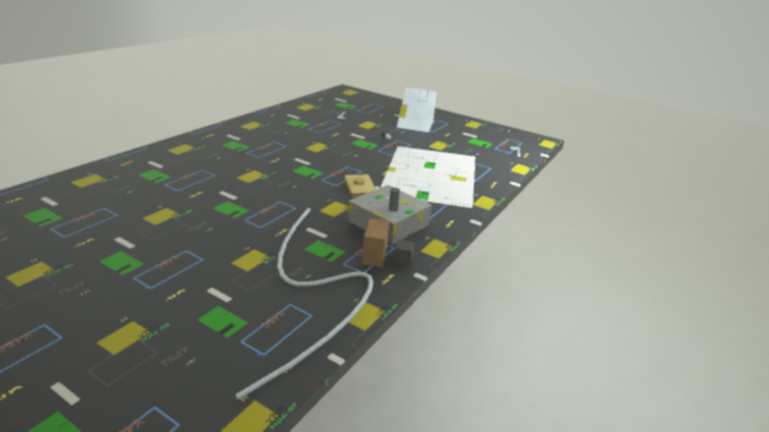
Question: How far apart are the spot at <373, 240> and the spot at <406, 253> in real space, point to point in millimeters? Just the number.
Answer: 68

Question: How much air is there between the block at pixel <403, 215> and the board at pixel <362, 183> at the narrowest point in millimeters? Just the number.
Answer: 36

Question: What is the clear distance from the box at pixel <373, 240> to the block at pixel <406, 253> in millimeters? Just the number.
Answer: 18

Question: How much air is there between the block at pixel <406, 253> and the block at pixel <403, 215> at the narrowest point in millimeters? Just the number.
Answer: 29

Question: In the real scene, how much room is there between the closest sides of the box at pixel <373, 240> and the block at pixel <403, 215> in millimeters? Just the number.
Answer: 15

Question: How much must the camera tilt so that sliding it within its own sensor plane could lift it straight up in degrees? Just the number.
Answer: 29

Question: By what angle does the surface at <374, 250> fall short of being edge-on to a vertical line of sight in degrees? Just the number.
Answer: 0

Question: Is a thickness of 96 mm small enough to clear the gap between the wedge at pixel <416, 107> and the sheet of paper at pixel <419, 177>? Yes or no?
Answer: yes

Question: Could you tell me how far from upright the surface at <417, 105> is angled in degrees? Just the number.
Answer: 44

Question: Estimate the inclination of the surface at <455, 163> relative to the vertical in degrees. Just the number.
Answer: 90

